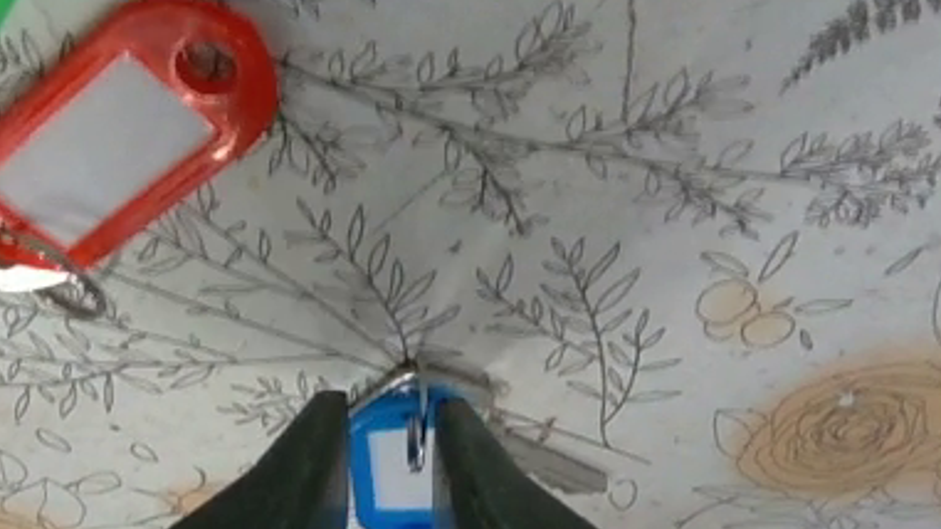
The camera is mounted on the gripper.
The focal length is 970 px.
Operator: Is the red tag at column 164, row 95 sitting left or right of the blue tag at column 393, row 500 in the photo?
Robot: left
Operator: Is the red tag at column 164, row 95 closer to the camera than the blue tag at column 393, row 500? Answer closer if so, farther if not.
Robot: closer
